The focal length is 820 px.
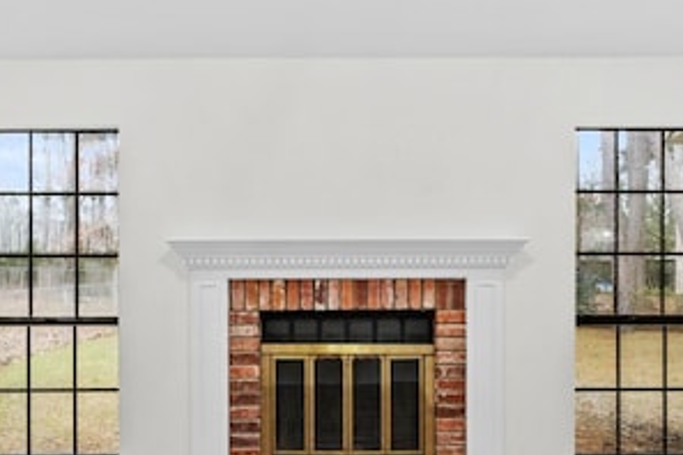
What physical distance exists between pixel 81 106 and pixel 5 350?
1.38m

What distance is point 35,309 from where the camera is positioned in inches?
174

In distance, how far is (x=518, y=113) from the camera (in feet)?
14.5

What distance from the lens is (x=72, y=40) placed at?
4.25 m

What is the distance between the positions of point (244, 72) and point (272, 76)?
15 centimetres

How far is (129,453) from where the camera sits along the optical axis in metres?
4.26

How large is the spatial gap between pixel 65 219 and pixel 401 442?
2190 mm

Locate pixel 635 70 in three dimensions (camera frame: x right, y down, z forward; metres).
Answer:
(1.56, -0.83, 4.45)

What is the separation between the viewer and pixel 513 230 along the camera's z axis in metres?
4.37

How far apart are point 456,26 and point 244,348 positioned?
197 centimetres

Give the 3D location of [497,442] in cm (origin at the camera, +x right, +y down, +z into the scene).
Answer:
(83, 114, 425)

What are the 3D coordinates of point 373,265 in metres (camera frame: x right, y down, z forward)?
(0.17, 0.21, 4.32)

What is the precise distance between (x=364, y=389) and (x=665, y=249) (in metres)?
1.82

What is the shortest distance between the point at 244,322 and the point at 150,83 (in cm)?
136

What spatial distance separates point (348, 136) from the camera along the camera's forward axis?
4418 mm

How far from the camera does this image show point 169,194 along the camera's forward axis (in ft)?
14.4

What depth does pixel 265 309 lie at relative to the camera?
4337 mm

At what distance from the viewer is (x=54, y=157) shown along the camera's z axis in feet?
14.8
